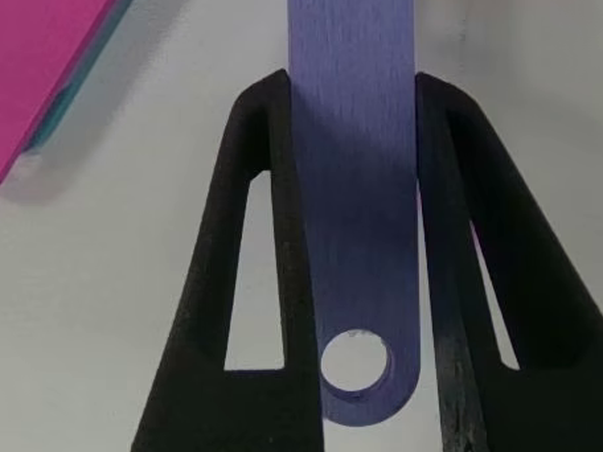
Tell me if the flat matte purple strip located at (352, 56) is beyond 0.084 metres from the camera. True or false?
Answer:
True
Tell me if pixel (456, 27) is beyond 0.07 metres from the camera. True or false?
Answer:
True
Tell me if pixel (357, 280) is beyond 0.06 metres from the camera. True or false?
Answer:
True
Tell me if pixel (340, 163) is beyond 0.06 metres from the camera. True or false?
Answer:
True
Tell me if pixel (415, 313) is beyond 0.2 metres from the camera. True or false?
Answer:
False
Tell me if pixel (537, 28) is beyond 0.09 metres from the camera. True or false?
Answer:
True
